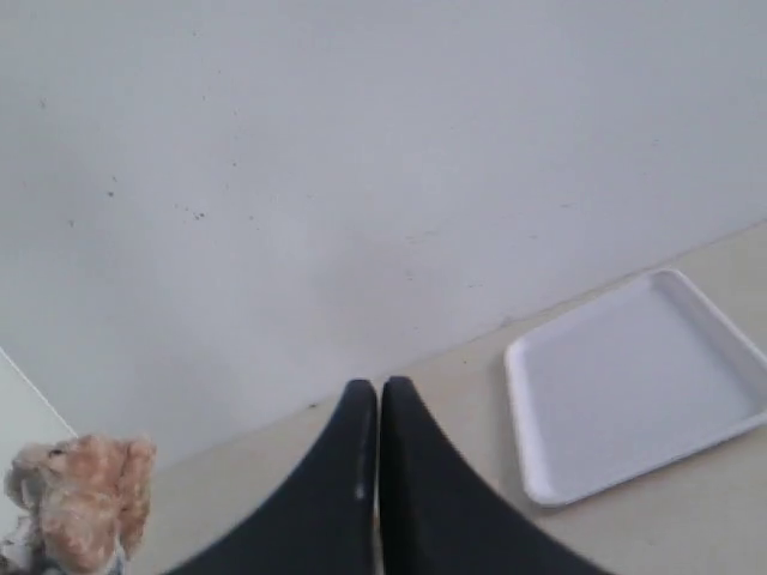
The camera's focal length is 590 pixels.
(1) Depth of the white tray at pixel (640, 377) from the viewer? Roughly is fine.
Solution: The camera is 499 millimetres from the white tray at pixel (640, 377).
(2) Do you need to move left to be aligned with the white tray at pixel (640, 377)? Return a boolean.
Solution: False
